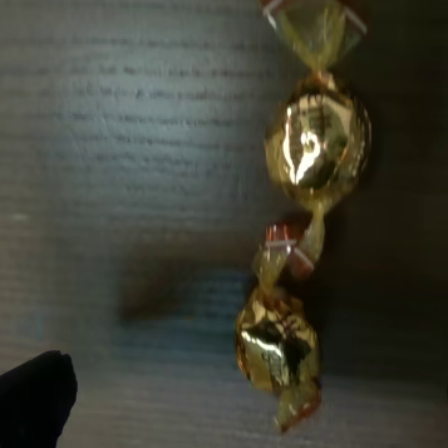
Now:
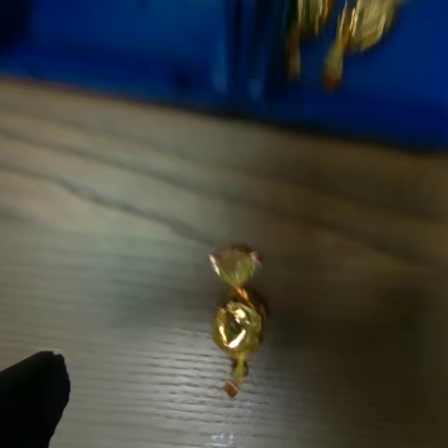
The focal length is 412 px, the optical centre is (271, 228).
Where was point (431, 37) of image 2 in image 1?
out of view
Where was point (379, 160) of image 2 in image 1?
out of view
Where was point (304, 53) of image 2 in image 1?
out of view
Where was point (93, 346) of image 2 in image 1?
[72, 200]
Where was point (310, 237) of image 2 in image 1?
out of view
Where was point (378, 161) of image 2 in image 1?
out of view
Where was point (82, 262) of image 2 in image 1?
[20, 47]
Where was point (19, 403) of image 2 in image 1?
on the gripper
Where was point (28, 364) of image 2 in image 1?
on the gripper
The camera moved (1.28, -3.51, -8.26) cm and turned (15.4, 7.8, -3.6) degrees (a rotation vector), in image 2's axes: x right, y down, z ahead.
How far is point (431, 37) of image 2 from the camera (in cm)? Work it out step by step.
Same point in image 1: out of view, so can't triangulate
Estimated depth ≈ 17.8 cm
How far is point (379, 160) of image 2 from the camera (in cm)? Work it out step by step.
Same point in image 1: out of view, so can't triangulate
Estimated depth ≈ 18.4 cm
